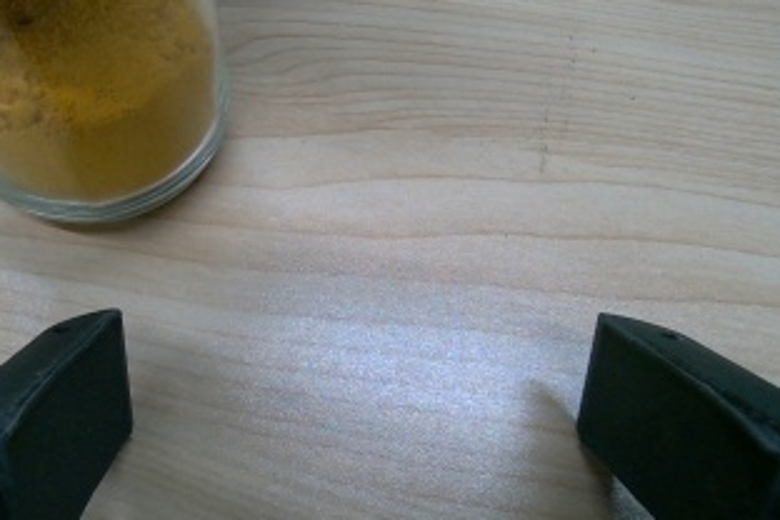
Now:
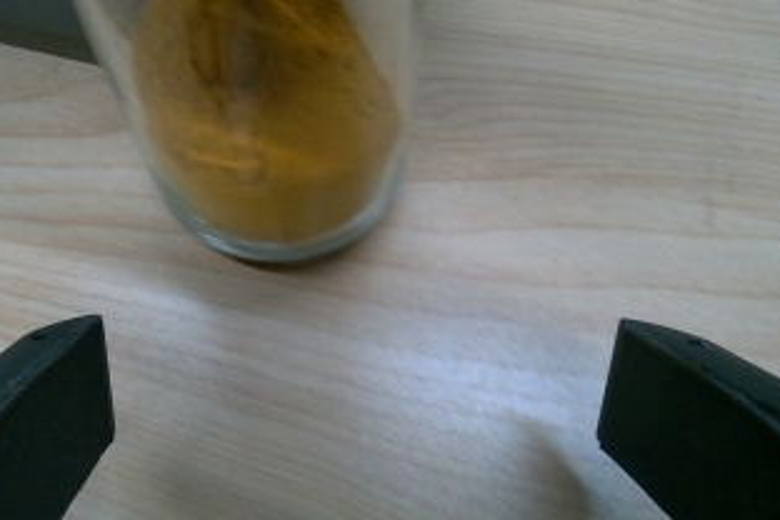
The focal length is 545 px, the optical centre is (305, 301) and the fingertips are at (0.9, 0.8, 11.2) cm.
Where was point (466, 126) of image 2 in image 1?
[307, 82]
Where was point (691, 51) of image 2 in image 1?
[530, 7]
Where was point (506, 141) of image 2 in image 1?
[347, 95]
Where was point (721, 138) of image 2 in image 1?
[557, 88]
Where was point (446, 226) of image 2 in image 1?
[280, 181]
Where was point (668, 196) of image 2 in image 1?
[504, 144]
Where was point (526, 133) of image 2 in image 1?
[367, 88]
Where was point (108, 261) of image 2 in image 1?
out of view
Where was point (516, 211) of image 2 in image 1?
[354, 164]
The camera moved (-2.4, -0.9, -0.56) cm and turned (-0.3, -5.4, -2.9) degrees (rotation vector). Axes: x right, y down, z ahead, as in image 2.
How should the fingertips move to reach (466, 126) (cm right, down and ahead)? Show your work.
Match in image 1: (307, 82)
Lens distortion: small
Without the rotation = (307, 82) rotated by (0.3, 5.4, 2.9) degrees = (370, 79)
Disparity in x = 370 - 466 = -96 px
Pixels from centre = 370 - 305 = 65 px
Depth = (focal length * move right - pixels from centre * move ahead) / disparity = (545 * (-2.4) - 65 * (-0.56)) / (-96) = (-1308 - (-36.4)) / (-96) = -1271.6 / (-96) = 13.2 cm
Right of the camera = (x - centre x) * depth / focal length = (466 - 305) * 13.2 / 545 = 3.9 cm
Down from the camera = (y - centre y) * depth / focal length = (126 - 301) * 13.2 / 545 = -4.2 cm
From the fingertips = (right, down, depth) - fingertips = (3.9, -4.2, 13.2) - (0.9, 0.8, 11.2) = (3.0, -5.0, 2.0) cm
Between the fingers? no
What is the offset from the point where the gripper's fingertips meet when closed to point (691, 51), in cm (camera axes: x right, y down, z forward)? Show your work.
Match in image 1: (530, 7)
Lens distortion: small
Without the rotation = (530, 7) rotated by (0.3, 5.4, 2.9) degrees = (609, 3)
Disparity in x = 609 - 691 = -82 px
Pixels from centre = 609 - 305 = 304 px
Depth = (focal length * move right - pixels from centre * move ahead) / disparity = (545 * (-2.4) - 304 * (-0.56)) / (-82) = (-1308 - (-170.24)) / (-82) = -1137.76 / (-82) = 13.9 cm
Right of the camera ≈ 10.0 cm
Down from the camera ≈ -6.5 cm
From the fingertips = (right, down, depth) - fingertips = (10.0, -6.5, 13.9) - (0.9, 0.8, 11.2) = (9.1, -7.3, 2.7) cm
Between the fingers? no
